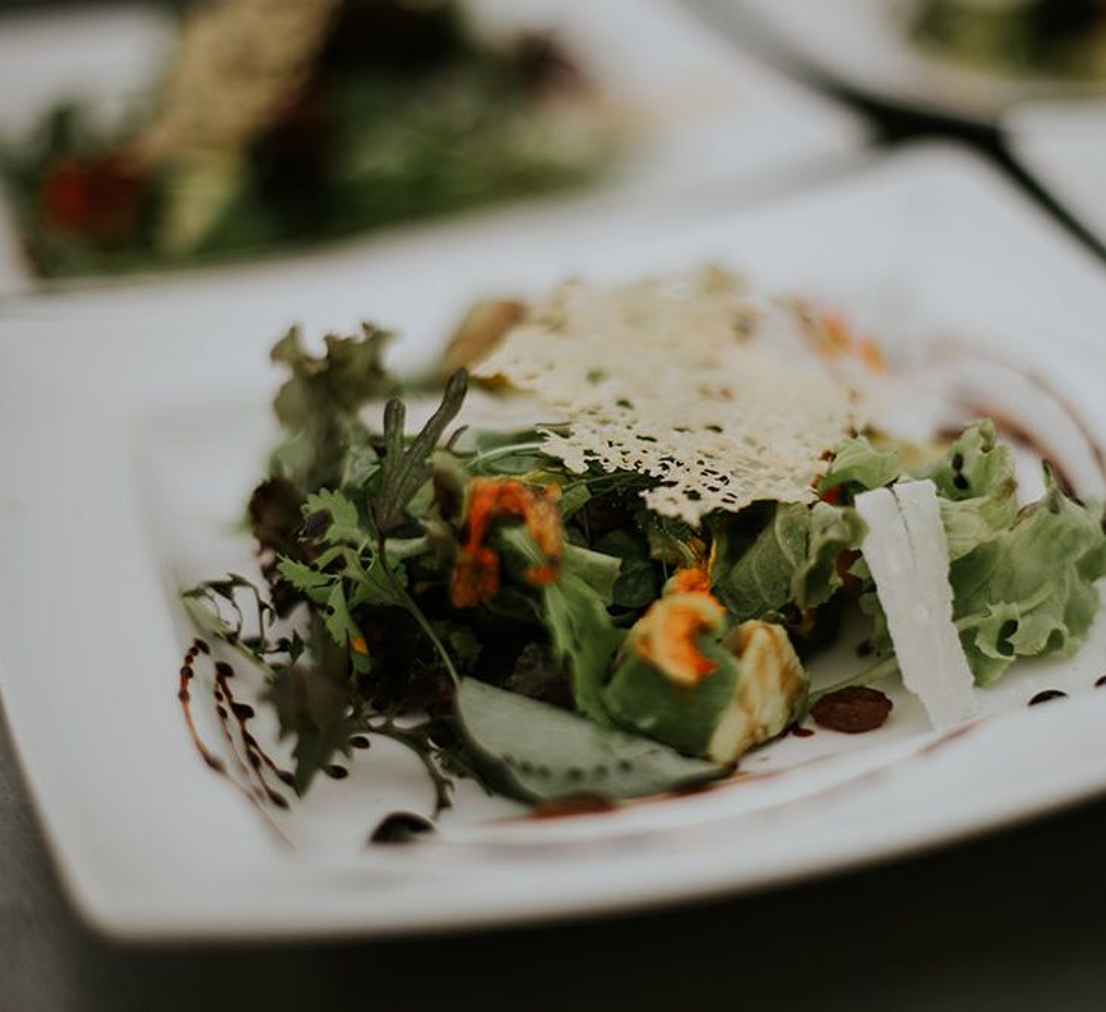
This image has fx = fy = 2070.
### How far is the cheese shaving at (680, 390) from me, looking through this camera? [mm]
Seen from the camera, the cheese shaving at (680, 390) lies at a depth of 513 mm.

### I need the width of the orange edible flower at (484, 557). [mm]
Width-wise, the orange edible flower at (484, 557) comes in at 25 mm.

### Quick check: width of the cheese shaving at (680, 390)? [mm]
The real width of the cheese shaving at (680, 390) is roughly 60 mm.

### Length of the cheese shaving at (680, 390)? [mm]
The overall length of the cheese shaving at (680, 390) works out to 88 mm.

